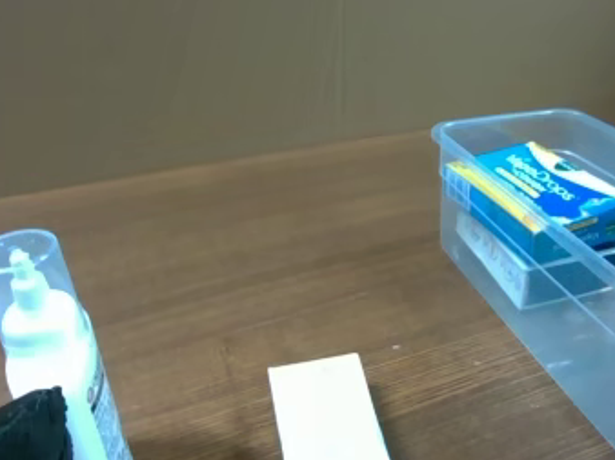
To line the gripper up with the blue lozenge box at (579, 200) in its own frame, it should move 142 mm to the right and 88 mm down.
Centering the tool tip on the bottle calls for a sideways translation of 121 mm to the left.
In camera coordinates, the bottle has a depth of 209 mm.
